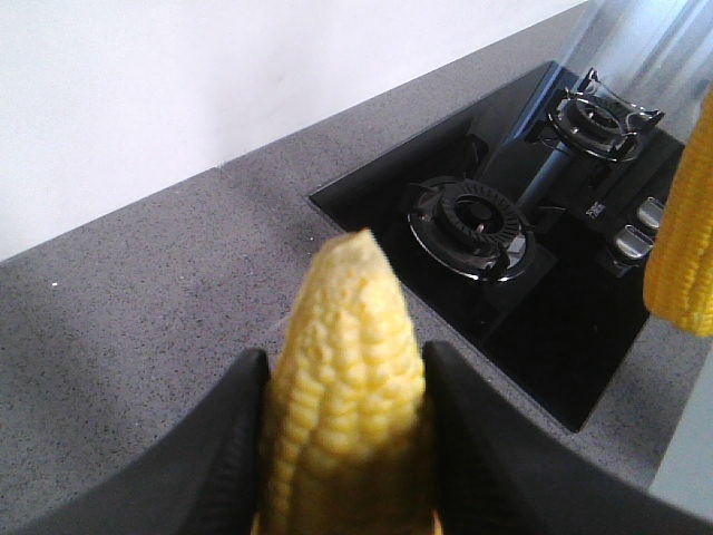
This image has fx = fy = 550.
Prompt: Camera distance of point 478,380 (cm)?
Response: 10.1cm

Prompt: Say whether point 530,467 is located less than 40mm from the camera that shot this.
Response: no

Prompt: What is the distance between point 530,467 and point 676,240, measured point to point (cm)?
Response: 22.4cm

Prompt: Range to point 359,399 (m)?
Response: 0.099m

